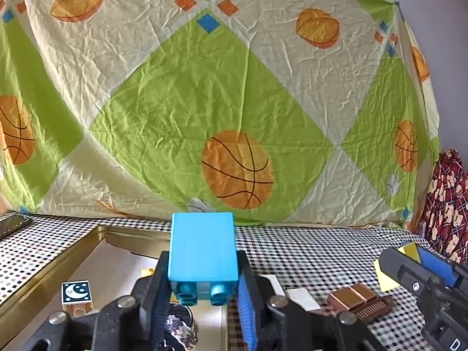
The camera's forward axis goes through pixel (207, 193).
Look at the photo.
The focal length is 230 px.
[request] Where in 3D space is the dark phone, relative to the camera? Use the camera axes x forward, y left, z up and give the answer in cm.
[reply] 34.6, 41.1, -6.0
